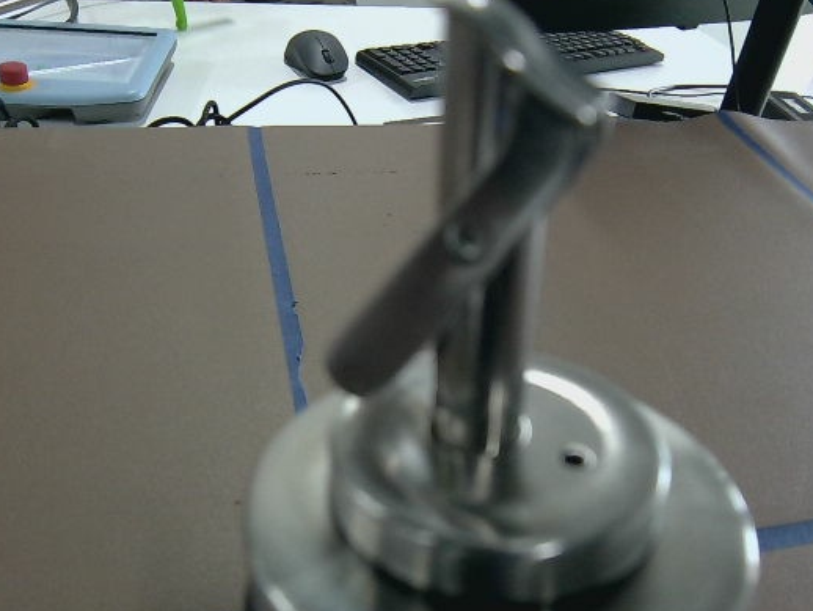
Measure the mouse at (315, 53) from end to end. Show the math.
Actual size ≈ 8.4 cm
Endpoints: (286, 46), (347, 61)
Apparent size = √((347 − 286)² + (61 − 46)²) = 63 px
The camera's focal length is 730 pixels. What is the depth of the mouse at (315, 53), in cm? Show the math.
Distance from the camera = focal length × actual size ÷ apparent size = 730 × 8.4 ÷ 63 = 97.3 cm
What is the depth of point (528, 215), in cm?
11.0
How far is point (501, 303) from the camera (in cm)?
11.9
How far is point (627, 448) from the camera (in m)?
0.13
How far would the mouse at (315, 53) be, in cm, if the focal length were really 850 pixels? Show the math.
Distance from the camera = focal length × actual size ÷ apparent size = 850 × 8.4 ÷ 63 = 113.3 cm
